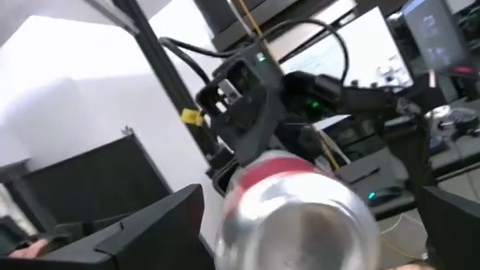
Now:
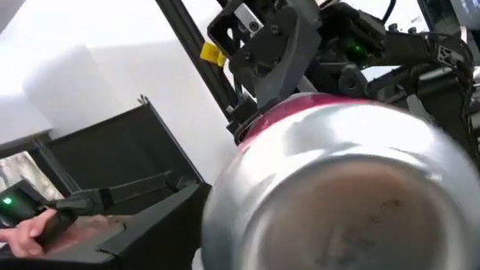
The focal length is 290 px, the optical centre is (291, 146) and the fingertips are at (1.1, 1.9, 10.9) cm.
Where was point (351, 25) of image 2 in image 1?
[309, 88]
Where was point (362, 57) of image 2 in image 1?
[320, 112]
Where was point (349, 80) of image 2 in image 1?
[306, 137]
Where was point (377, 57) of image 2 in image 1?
[333, 112]
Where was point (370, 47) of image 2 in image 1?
[327, 103]
